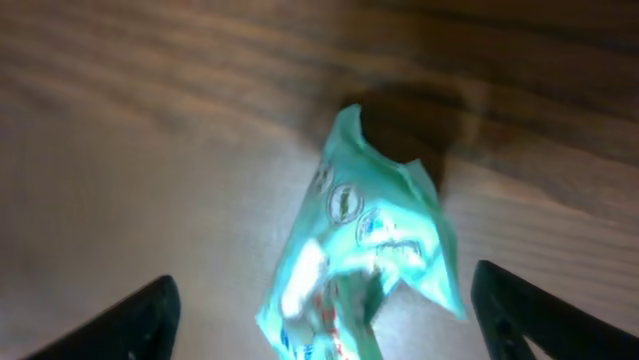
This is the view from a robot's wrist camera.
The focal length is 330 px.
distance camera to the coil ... No coil visible.
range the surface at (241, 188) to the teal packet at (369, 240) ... 8 centimetres.
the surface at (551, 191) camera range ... 12 centimetres.
